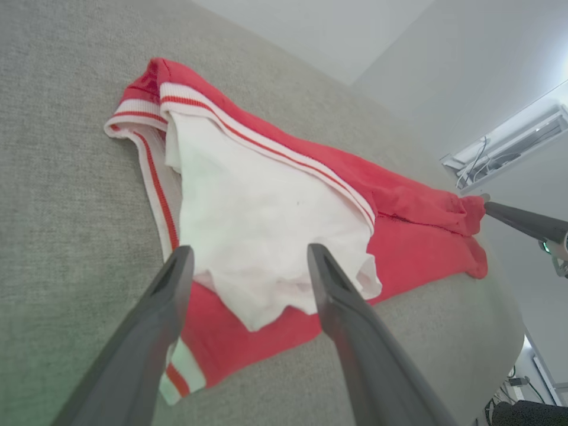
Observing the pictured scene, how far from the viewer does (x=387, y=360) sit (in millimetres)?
65

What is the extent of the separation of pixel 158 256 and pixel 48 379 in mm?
66

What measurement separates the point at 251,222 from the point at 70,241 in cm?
9.6

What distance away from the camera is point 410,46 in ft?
2.160

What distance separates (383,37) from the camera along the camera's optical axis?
0.609 meters

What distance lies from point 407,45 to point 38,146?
73.7 cm

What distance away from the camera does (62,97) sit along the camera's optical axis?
0.156m

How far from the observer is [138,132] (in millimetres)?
167

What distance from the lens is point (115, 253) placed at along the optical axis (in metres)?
0.134

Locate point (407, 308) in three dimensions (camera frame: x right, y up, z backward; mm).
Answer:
(118, -92, -291)

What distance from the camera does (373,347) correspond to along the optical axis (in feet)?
0.224

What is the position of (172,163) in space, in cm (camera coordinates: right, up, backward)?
(-6.6, 2.9, -16.5)

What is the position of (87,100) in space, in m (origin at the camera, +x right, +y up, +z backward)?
(-0.121, 0.070, -0.165)

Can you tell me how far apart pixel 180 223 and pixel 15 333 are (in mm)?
83

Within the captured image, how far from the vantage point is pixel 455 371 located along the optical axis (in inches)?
11.69

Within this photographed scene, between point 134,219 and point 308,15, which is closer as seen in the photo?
point 134,219

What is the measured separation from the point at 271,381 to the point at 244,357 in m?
0.023

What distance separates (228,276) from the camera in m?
0.158

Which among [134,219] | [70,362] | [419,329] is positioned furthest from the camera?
[419,329]

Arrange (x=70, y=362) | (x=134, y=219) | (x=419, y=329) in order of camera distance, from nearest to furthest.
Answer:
(x=70, y=362) < (x=134, y=219) < (x=419, y=329)

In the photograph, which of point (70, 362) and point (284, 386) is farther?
point (284, 386)

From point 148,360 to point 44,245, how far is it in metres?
0.095
